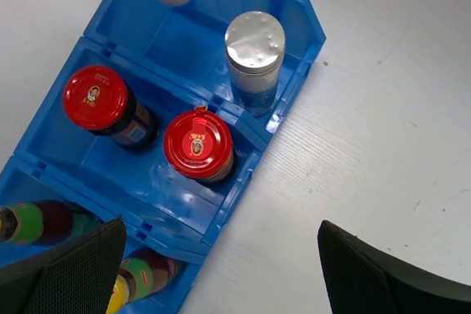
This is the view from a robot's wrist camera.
Input: Of the blue bin at pixel [163, 49] and the jar at pixel [101, 104], which do my fingertips lie closer to?
a: the blue bin
b: the jar
Output: b: the jar
Input: aligned with the silver-lidded bottle at pixel [255, 36] within 10 mm?
a: No
b: Yes
Output: a: No
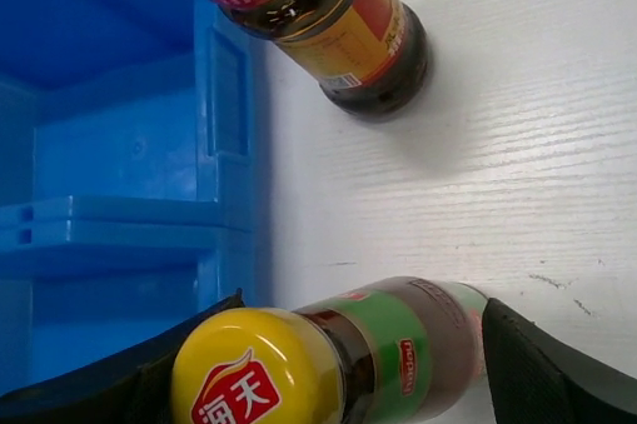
Input: Of the jar at pixel [323, 3] and the blue bin at pixel [125, 156], which do my fingertips lie closer to?
a: the blue bin
b: the jar
Output: b: the jar
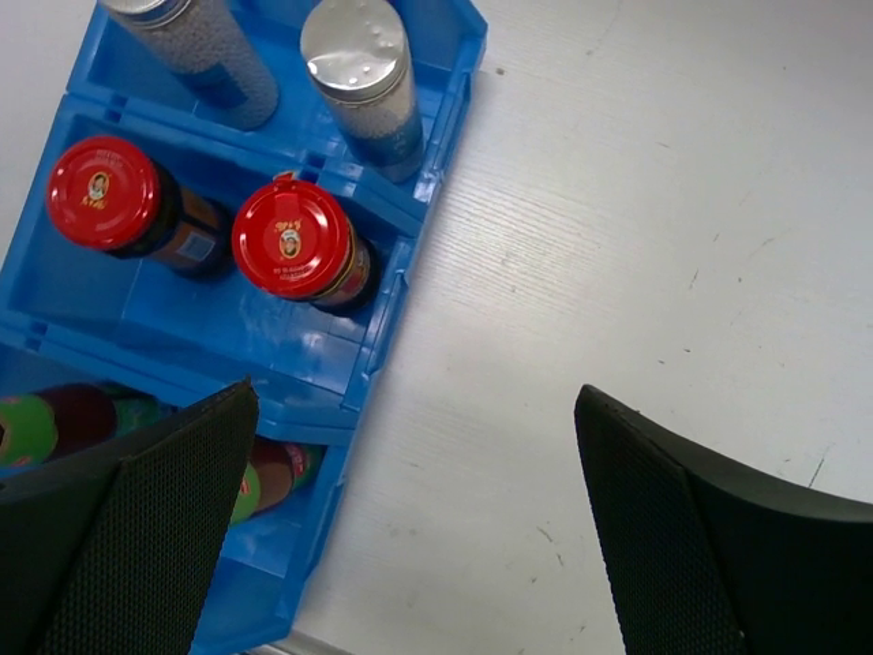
Input: Of the blue bin at pixel [158, 333] and the silver-lidded bottle at pixel [352, 40], which do my fingertips lie closer to?
a: the blue bin
b: the silver-lidded bottle
Output: b: the silver-lidded bottle
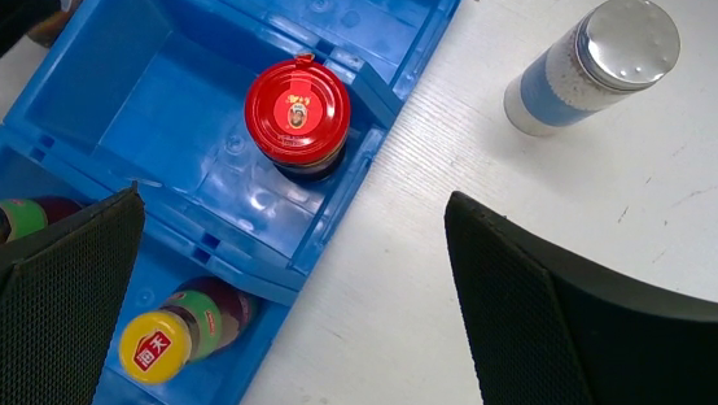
Input: Of the yellow-capped bottle at pixel [200, 321] and the silver-lidded bottle at pixel [617, 52], which do my fingertips lie closer to?
a: the yellow-capped bottle
b: the silver-lidded bottle
Output: a: the yellow-capped bottle
